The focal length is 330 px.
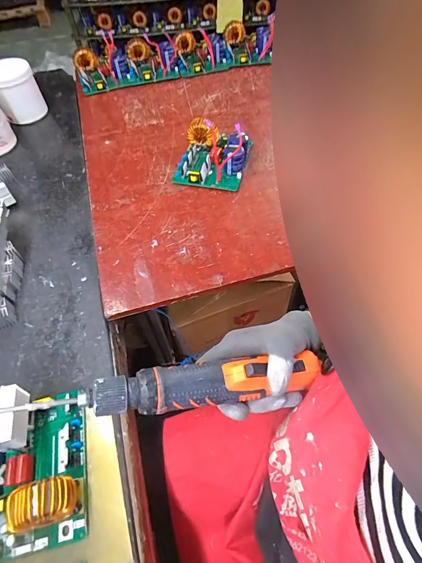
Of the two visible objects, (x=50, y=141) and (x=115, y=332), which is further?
(x=50, y=141)

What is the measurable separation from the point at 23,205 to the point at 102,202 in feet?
0.49

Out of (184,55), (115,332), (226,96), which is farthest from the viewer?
(184,55)

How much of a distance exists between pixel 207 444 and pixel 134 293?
0.801ft

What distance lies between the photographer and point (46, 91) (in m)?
0.83

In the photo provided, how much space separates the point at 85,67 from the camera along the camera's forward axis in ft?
2.80

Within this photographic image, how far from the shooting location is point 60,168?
66.0cm

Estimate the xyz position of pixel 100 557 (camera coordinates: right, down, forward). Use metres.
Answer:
(-0.106, 0.265, 0.312)

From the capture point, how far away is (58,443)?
36.7cm

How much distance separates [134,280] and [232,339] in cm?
20.1

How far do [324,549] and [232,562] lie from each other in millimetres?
284

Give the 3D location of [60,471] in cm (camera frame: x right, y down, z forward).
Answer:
(-16.1, 20.4, 35.0)

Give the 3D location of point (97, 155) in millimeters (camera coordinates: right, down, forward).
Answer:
(-228, -254, 663)

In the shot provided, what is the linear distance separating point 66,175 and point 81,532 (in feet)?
1.90

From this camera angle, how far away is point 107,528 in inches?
12.76

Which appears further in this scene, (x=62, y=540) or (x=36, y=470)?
(x=36, y=470)

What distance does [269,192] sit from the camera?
572 millimetres

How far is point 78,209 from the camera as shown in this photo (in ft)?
1.90

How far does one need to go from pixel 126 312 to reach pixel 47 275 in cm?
15.3

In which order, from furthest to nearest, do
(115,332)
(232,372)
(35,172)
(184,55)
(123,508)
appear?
1. (184,55)
2. (35,172)
3. (115,332)
4. (123,508)
5. (232,372)

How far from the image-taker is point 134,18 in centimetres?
131.3

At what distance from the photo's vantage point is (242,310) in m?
0.86

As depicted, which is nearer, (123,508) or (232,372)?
(232,372)
